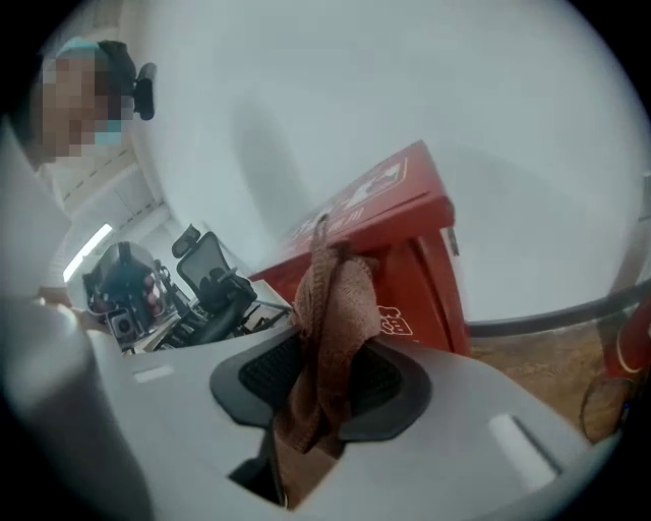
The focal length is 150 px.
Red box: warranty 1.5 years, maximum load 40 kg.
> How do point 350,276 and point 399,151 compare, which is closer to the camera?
Point 350,276 sits closer.
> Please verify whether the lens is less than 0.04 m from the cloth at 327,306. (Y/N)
N.
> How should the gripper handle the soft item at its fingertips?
Keep a firm pinch on the bunched fabric and move slowly so the loose ends don't snag.
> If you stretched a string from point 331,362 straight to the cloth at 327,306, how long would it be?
That's roughly 0.034 m.
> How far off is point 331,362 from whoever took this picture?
It's about 0.080 m away.
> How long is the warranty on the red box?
1.5 years
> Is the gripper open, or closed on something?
The gripper is closed on a brown cloth.
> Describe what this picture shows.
A gripper with black fingertips holds a brown cloth in front of a red box by a white wall, with an office chair and a person with a blurred face on the left.
